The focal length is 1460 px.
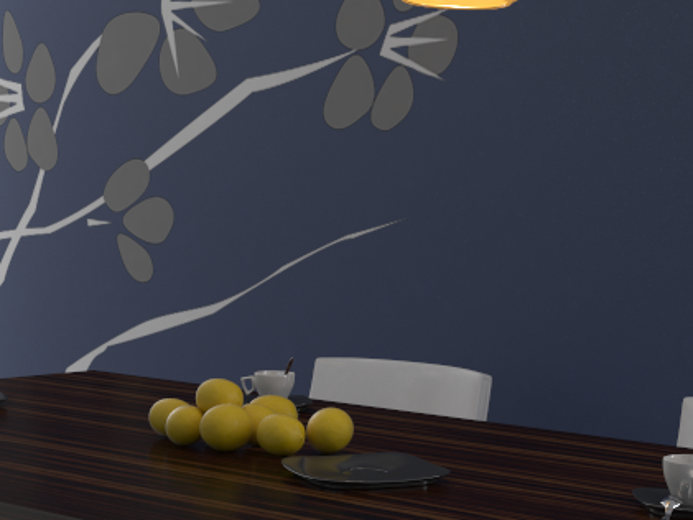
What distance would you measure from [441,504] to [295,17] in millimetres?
2682

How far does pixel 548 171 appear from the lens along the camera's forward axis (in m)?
3.93

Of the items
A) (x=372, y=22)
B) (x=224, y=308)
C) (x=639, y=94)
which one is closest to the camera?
(x=639, y=94)

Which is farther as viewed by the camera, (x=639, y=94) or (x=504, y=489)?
(x=639, y=94)

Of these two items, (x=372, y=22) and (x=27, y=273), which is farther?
(x=27, y=273)

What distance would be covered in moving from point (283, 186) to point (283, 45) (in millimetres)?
440

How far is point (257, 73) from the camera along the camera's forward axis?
4622mm

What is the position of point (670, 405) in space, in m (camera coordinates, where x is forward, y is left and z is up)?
(3.71, -0.83, -0.38)

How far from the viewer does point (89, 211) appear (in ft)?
16.8

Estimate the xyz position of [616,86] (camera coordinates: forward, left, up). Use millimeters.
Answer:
(3798, -712, 458)

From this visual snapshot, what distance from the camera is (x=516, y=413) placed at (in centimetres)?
401

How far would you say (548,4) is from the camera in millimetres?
3931

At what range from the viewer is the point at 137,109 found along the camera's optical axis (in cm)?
497

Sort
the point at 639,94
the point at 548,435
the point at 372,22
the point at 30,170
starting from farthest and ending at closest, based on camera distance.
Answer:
the point at 30,170
the point at 372,22
the point at 639,94
the point at 548,435

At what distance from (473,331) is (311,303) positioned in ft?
1.95

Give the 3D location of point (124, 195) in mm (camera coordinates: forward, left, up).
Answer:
(5007, 738, 222)

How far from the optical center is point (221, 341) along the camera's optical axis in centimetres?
472

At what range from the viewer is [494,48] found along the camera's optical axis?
4045mm

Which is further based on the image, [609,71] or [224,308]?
[224,308]

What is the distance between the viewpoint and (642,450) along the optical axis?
2593 millimetres

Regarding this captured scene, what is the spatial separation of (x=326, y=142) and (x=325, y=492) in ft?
7.80

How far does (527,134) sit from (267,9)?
106 centimetres

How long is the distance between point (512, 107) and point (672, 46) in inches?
20.3
